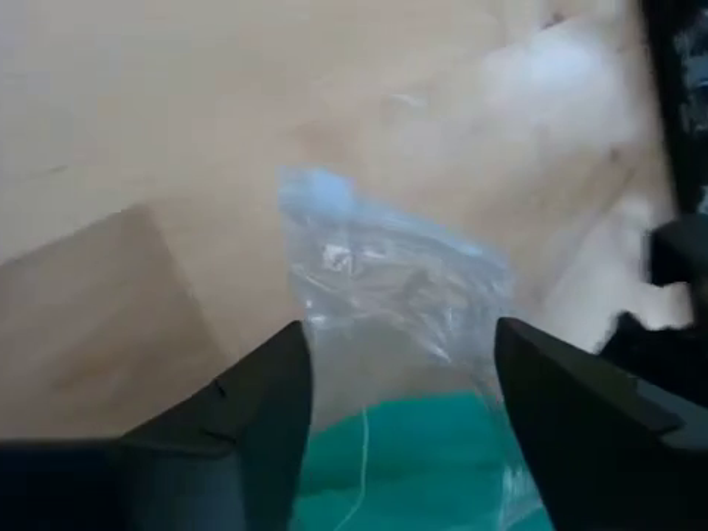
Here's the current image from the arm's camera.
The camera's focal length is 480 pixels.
Estimate the distance between the camera and the spot at pixel (339,170).
Options: 15cm | 23cm
15cm
is the spot at pixel (468,142) behind the spot at pixel (15,424) depth-wise
Options: Yes | No
Yes
How much distance separates the camera from the spot at pixel (345,106)?
Options: 3cm | 9cm | 5cm | 15cm
15cm
Tell me how far into the scene the spot at pixel (512,314) sits, measured from the camera.
Options: 23cm | 33cm | 49cm
23cm
which of the spot at pixel (403,224) and the spot at pixel (280,207) does the camera see from farther away
Options: the spot at pixel (403,224) | the spot at pixel (280,207)
the spot at pixel (403,224)
The spot at pixel (15,424) from the spot at pixel (280,207), distance?
Options: 2cm | 8cm | 4cm
8cm
